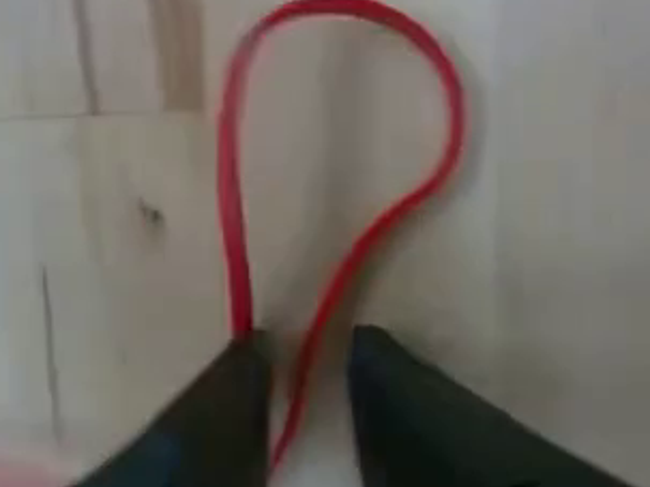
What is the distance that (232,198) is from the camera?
0.338 feet

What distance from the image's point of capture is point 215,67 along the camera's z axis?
0.101 meters

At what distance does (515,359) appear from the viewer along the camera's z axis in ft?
0.344

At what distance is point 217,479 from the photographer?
0.060 meters

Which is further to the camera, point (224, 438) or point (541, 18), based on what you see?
point (541, 18)

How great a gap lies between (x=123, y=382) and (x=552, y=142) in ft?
0.240

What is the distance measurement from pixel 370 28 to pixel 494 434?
0.191ft

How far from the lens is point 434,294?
10.4 cm

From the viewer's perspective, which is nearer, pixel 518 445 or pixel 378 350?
pixel 518 445

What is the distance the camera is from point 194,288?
10.5 cm

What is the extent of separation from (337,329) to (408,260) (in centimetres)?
1.5

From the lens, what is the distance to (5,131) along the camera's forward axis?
103mm

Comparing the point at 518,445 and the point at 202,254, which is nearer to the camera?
the point at 518,445

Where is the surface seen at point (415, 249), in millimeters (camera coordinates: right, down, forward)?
(13, 1, 103)

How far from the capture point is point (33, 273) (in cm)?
10.5

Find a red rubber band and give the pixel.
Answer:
(340, 172)

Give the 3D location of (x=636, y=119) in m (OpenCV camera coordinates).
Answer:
(0.043, -0.017, 0.101)
